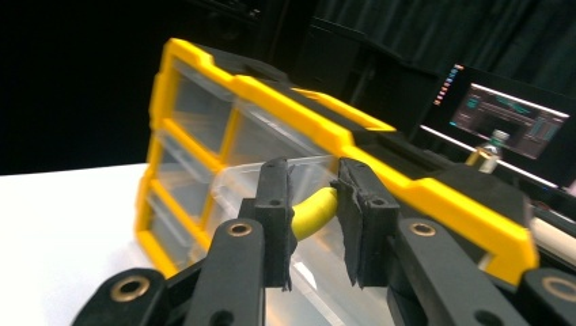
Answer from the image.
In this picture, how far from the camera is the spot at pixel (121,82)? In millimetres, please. 1085mm.
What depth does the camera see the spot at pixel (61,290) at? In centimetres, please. 35.8cm.
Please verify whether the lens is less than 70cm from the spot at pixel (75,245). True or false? True.
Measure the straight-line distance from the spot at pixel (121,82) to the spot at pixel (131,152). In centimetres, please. 30.3cm.
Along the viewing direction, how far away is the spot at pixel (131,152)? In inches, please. 48.8in.
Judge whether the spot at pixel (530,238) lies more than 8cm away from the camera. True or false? True.
